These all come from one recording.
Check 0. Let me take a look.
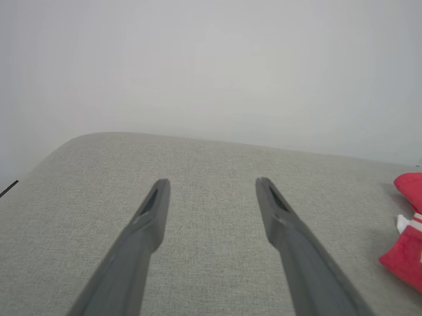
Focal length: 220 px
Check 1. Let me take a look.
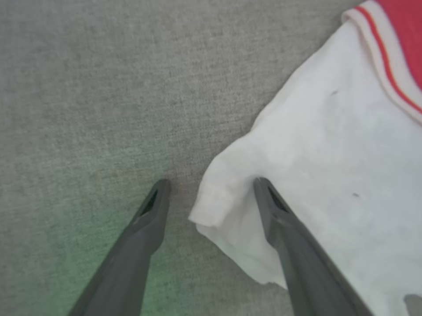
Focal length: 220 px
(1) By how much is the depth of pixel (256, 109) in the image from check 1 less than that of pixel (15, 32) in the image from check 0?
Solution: 39.2 centimetres.
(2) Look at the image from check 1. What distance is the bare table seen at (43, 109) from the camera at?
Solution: About 9.1 centimetres.
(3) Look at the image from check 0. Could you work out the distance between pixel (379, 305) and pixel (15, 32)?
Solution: About 82.3 centimetres.
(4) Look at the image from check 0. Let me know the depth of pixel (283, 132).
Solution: About 63.2 centimetres.
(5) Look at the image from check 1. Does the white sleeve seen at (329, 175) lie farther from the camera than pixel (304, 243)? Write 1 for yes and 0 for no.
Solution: 1
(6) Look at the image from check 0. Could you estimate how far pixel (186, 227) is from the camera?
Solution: About 25.5 centimetres.
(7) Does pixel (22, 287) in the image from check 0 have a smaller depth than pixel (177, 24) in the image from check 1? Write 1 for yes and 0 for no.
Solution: 0
